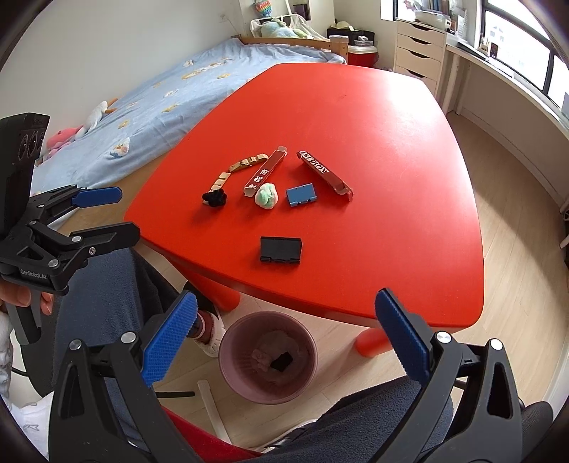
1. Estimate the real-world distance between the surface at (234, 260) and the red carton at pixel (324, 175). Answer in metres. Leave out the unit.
0.141
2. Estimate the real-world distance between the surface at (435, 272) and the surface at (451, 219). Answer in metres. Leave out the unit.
0.081
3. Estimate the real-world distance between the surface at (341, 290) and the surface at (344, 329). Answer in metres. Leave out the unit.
0.480
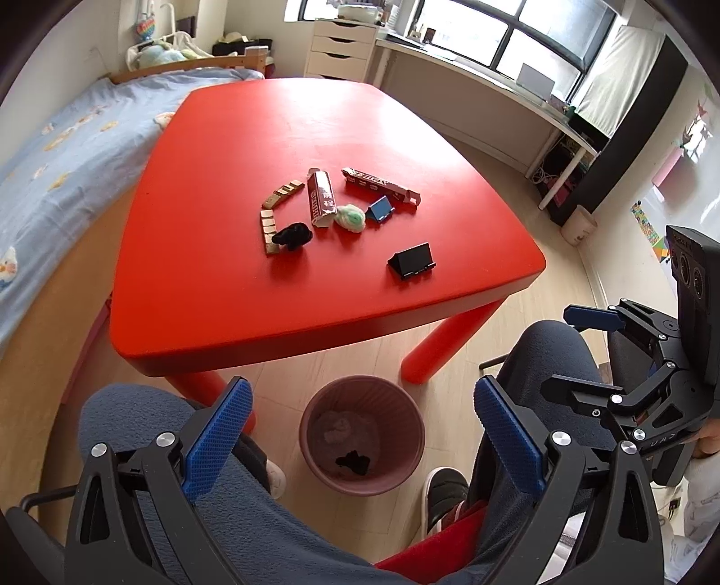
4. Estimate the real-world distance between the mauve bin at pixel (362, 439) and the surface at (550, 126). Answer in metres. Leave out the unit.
2.281
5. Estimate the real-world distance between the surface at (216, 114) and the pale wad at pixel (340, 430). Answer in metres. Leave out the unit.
0.700
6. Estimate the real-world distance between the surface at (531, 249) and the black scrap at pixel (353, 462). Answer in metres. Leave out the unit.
0.530
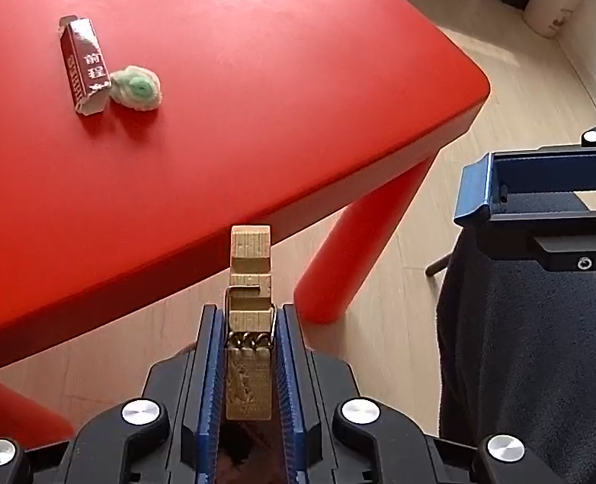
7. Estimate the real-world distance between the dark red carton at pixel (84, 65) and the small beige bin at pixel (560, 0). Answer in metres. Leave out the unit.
1.761
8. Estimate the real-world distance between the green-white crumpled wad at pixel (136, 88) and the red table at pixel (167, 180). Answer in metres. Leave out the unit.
0.058
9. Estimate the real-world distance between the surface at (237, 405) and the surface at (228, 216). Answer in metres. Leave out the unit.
0.132
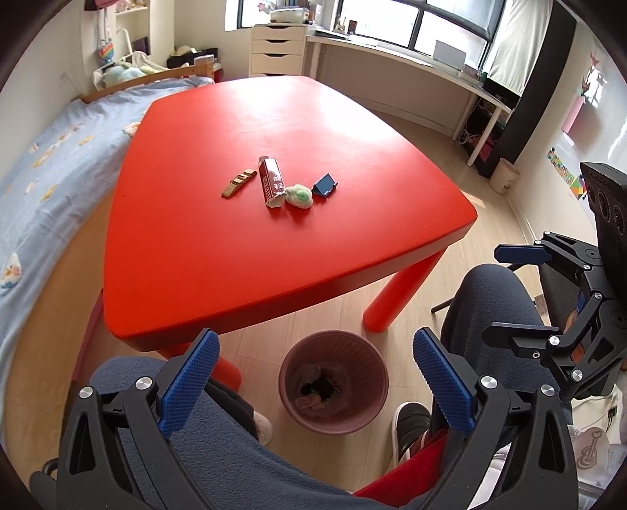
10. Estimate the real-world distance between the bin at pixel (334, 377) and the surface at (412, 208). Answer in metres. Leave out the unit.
0.470
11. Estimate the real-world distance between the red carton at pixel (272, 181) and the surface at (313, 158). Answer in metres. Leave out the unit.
0.099
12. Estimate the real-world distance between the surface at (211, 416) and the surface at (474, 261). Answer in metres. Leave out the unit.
1.121
